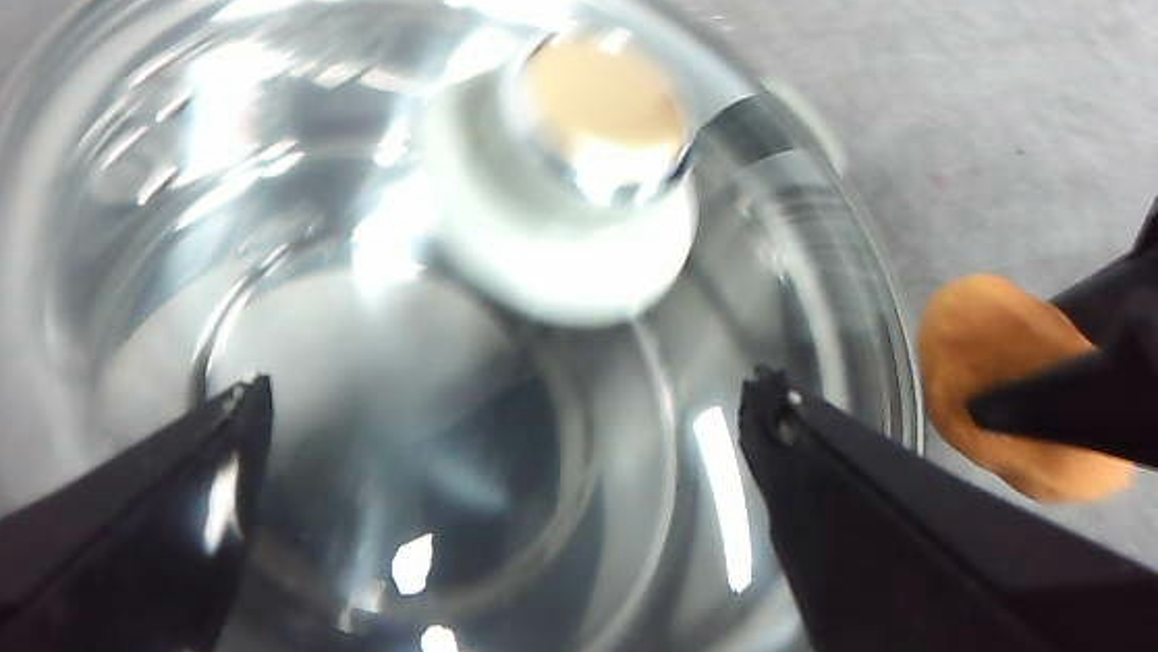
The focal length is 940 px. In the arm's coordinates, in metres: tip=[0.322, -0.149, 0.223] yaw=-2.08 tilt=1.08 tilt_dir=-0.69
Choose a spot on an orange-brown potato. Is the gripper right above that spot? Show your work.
Orange-brown potato: pixel (988, 335)
Going straight down, the gripper lands: below the image
Error right in the image ≈ 0.170 m
Error up in the image ≈ 0.082 m
Image right, in the arm's axes = (cos(yaw), sin(yaw)) = (cos(-2.08), sin(-2.08)) = (-0.487, -0.873)
Image up, in the arm's axes = (-sin(yaw), cos(yaw)) = (0.873, -0.487)
Move = error right × image right + error up × image up = 0.170 × (-0.487, -0.873) + 0.082 × (0.873, -0.487) = (-0.011, -0.188) m
Target = tip + move = (0.322, -0.149) + (-0.011, -0.188) = (0.311, -0.337) m
Length of the move = √((-0.011)² + (-0.188)²) = 0.188 m
Lined up (within 0.02 m)? 0.188 ≥ 0.02, so no
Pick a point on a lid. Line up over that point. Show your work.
Lid: pixel (497, 343)
Going straight down, the gripper lands: below the image
Error right in the image ≈ 0.056 m
Error up in the image ≈ 0.127 m
Image right, in the arm's axes = (cos(yaw), sin(yaw)) = (cos(-2.08), sin(-2.08)) = (-0.487, -0.873)
Image up, in the arm's axes = (-sin(yaw), cos(yaw)) = (0.873, -0.487)
Move = error right × image right + error up × image up = 0.056 × (-0.487, -0.873) + 0.127 × (0.873, -0.487) = (0.084, -0.111) m
Target = tip + move = (0.322, -0.149) + (0.084, -0.111) = (0.406, -0.260) m
Length of the move = √(0.084² + (-0.111)²) = 0.139 m
Lined up before the move (within 0.02 m)? 0.139 ≥ 0.02, so no
